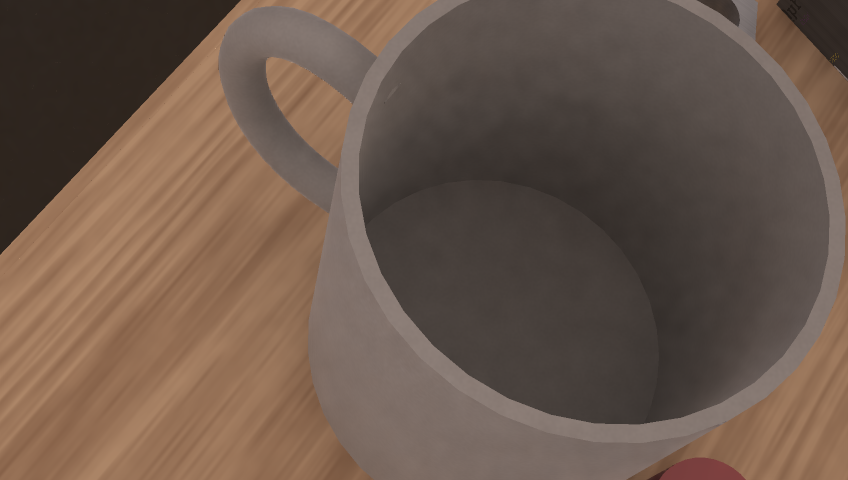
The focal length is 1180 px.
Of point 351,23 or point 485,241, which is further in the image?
point 351,23

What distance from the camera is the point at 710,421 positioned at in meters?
0.19

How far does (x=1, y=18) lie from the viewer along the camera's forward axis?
42.22 inches

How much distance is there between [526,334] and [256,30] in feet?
0.35

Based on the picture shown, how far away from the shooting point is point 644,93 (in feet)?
0.81

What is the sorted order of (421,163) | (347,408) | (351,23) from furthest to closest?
1. (351,23)
2. (421,163)
3. (347,408)

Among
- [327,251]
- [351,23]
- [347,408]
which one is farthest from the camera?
[351,23]

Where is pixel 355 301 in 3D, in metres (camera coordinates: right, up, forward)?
(-0.012, -0.011, 0.203)

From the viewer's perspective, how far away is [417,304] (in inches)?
11.31

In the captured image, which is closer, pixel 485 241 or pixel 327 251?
pixel 327 251

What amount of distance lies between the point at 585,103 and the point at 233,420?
10.9 cm

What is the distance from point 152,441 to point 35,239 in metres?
0.06

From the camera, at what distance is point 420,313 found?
28.7cm

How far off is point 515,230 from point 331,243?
0.302 ft

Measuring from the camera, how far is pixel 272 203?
296mm

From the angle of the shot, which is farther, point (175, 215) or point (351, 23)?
point (351, 23)

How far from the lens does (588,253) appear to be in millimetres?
299

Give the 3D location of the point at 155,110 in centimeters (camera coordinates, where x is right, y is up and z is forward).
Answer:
(-6.8, 3.3, 30.0)

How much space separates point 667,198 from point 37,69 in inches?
40.53

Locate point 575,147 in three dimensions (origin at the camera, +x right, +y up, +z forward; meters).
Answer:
(0.036, 0.022, 0.278)

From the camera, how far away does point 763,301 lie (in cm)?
23.1

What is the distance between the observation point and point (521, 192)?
0.30 m

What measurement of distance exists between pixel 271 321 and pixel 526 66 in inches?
3.49
